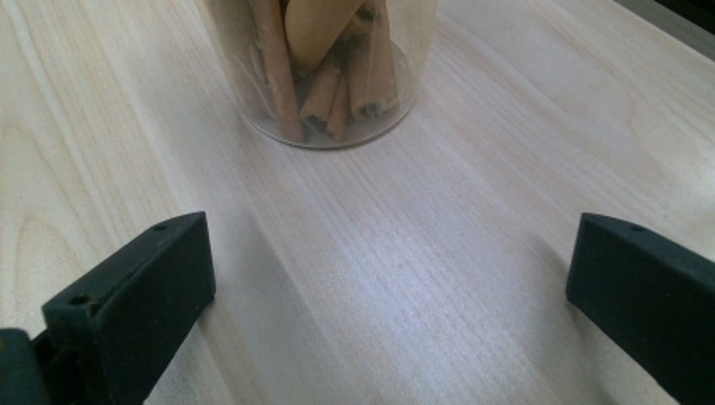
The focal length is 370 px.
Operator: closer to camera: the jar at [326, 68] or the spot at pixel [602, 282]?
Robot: The spot at pixel [602, 282].
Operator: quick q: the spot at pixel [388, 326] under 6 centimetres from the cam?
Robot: No.
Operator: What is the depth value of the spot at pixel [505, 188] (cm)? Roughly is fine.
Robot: 11 centimetres.
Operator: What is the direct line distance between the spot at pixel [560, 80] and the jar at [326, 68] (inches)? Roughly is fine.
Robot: 3 inches.
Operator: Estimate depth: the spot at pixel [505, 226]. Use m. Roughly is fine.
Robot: 0.10 metres.
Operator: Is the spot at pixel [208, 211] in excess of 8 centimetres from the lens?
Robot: Yes.
